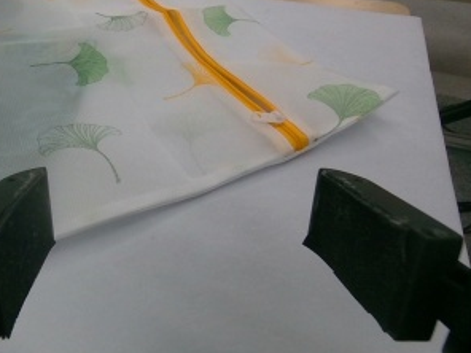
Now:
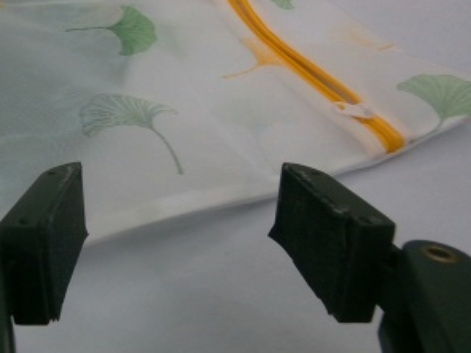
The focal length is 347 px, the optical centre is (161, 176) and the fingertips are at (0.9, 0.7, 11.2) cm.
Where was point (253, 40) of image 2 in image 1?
[193, 64]
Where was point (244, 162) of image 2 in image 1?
[175, 169]
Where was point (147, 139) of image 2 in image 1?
[93, 156]
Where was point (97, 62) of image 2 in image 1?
[56, 92]
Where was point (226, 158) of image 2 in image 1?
[160, 166]
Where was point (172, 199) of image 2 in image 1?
[110, 205]
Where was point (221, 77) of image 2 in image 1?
[163, 98]
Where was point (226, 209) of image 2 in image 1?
[156, 208]
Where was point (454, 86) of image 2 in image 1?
[351, 93]
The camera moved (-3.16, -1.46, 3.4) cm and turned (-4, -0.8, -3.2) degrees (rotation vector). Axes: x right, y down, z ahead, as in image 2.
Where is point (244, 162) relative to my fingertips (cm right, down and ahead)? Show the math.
Same point in image 1: (175, 169)
Lens distortion: small
Without the rotation = (175, 169) rotated by (4, 0.8, 3.2) degrees = (181, 146)
Parallax in x = 181 − 244 = -63 px
Pixels from centre = 181 − 161 = 20 px
Depth = (focal length × move right − pixels from centre × move ahead) / parallax = (347 × (-3.16) − 20 × 3.4) / (-63) = (-1096.52 − 68) / (-63) = -1164.52 / (-63) = 18.5 cm
Right of the camera = (x − centre x) × depth / focal length = (244 − 161) × 18.5 / 347 = 4.4 cm
Down from the camera = (y − centre y) × depth / focal length = (162 − 176) × 18.5 / 347 = -0.7 cm
From the fingertips = (right, down, depth) − fingertips = (4.4, -0.7, 18.5) − (0.9, 0.7, 11.2) = (3.5, -1.4, 7.3) cm
Between the fingers? no
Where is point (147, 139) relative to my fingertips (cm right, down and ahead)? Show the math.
Same point in image 1: (93, 156)
Lens distortion: small
Without the rotation = (93, 156) rotated by (4, 0.8, 3.2) degrees = (99, 128)
Parallax in x = 99 − 147 = -48 px
Pixels from centre = 99 − 161 = -62 px
Depth = (focal length × move right − pixels from centre × move ahead) / parallax = (347 × (-3.16) − (-62) × 3.4) / (-48) = (-1096.52 − (-210.8)) / (-48) = -885.72 / (-48) = 18.5 cm
Right of the camera = (x − centre x) × depth / focal length = (147 − 161) × 18.5 / 347 = -0.7 cm
Down from the camera = (y − centre y) × depth / focal length = (139 − 176) × 18.5 / 347 = -2.0 cm
From the fingertips = (right, down, depth) − fingertips = (-0.7, -2.0, 18.5) − (0.9, 0.7, 11.2) = (-1.6, -2.7, 7.3) cm
Between the fingers? no
